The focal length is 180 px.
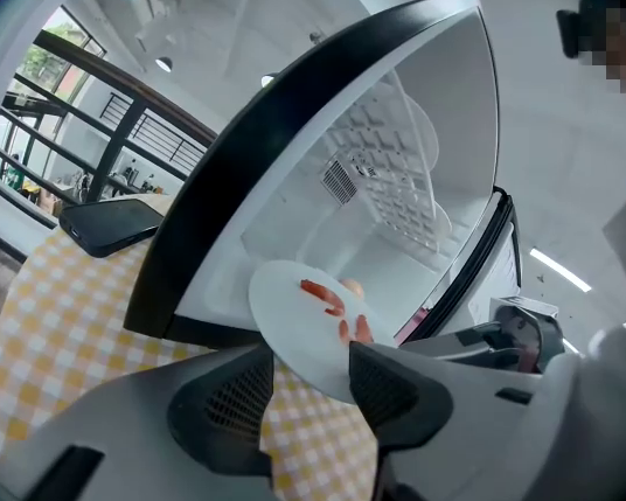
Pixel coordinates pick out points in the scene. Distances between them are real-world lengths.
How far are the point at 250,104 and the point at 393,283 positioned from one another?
391 mm

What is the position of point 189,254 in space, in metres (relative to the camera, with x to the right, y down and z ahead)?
(-0.054, 0.001, 0.068)

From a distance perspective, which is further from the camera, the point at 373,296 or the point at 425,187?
the point at 373,296

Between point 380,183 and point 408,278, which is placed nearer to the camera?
point 380,183

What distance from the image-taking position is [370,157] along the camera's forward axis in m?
0.23

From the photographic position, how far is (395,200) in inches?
11.51

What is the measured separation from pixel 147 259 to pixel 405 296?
1.298 feet

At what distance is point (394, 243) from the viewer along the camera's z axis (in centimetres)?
40.0

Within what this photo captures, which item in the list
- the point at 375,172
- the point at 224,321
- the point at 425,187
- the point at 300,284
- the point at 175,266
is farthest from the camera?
the point at 375,172

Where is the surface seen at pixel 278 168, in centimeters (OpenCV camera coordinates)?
(-1.4, -3.5, 7.0)

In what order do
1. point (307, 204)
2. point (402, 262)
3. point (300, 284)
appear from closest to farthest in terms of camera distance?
point (300, 284)
point (307, 204)
point (402, 262)

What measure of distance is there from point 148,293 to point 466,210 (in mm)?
505

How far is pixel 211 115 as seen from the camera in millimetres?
3243

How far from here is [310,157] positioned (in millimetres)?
278

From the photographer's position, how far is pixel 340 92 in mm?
64

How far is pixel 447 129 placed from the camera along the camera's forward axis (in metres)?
0.25

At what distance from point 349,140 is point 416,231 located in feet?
0.73

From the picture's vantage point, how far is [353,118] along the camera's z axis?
183 mm

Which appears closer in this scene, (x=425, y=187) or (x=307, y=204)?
(x=425, y=187)

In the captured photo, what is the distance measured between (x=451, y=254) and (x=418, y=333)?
0.18 metres

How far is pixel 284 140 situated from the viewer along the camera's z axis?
65 millimetres

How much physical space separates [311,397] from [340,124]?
1.093 feet

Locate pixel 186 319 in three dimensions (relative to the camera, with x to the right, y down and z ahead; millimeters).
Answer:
(-70, 38, 80)
